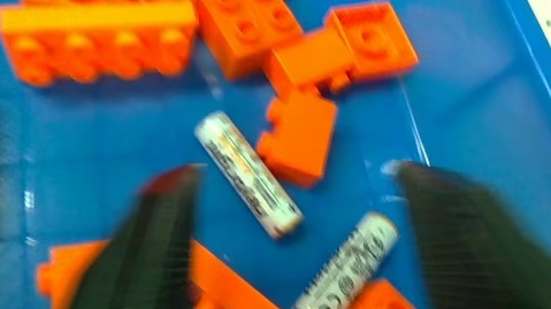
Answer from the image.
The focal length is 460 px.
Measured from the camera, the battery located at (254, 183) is 6 inches away.
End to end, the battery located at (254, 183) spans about 2 inches.
